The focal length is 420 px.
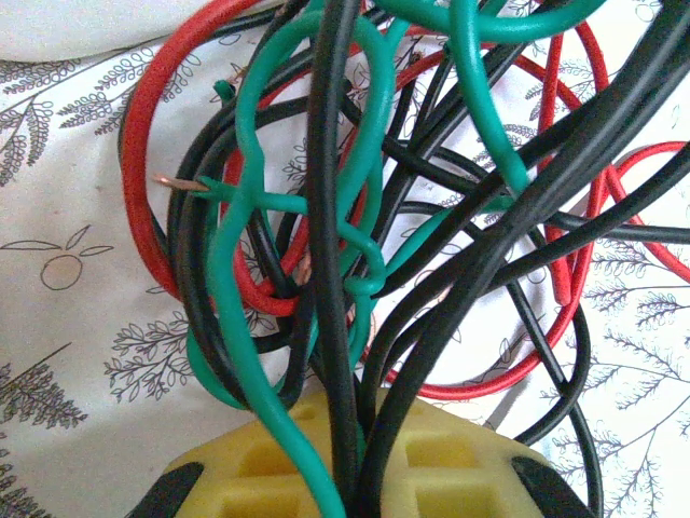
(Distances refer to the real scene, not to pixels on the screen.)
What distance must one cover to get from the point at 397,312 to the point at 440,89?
0.072 meters

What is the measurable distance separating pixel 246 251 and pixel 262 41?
0.057 meters

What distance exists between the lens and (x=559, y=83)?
129 mm

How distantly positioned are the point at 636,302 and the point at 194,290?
121mm

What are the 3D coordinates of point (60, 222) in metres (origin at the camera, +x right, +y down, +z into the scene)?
(-0.066, -0.008, 0.096)

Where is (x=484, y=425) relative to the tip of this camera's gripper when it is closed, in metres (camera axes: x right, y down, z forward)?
(0.032, 0.007, 0.010)

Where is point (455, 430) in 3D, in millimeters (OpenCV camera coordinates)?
(19, 29, 72)

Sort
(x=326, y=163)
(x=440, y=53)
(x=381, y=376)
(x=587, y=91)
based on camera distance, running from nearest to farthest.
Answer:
(x=326, y=163) < (x=381, y=376) < (x=440, y=53) < (x=587, y=91)

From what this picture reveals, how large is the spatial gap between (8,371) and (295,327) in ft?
0.200

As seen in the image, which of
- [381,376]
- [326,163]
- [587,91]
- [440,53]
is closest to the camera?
[326,163]

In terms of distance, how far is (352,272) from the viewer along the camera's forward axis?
9.6 centimetres

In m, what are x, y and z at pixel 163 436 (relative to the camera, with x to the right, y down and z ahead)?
(-0.039, 0.038, 0.089)

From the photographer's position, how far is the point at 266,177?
0.109 m

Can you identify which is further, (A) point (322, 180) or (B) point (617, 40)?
(B) point (617, 40)

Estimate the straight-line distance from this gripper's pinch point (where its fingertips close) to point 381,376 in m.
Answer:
0.015

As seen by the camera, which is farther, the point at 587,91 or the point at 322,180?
the point at 587,91

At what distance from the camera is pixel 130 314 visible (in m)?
0.094

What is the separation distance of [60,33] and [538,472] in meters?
0.142

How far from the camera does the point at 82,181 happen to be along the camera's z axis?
0.325 feet

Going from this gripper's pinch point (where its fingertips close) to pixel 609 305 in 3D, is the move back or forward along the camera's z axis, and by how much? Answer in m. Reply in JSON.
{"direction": "forward", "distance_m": 0.025}

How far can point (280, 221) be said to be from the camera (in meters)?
0.103

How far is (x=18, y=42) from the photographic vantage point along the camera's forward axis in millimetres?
104

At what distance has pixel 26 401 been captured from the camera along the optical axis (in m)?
0.085

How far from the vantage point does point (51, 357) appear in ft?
0.290

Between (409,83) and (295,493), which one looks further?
(409,83)

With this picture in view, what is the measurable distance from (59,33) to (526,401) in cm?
15.2

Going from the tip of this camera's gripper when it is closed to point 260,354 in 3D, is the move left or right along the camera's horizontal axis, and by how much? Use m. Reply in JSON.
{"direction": "left", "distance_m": 0.022}
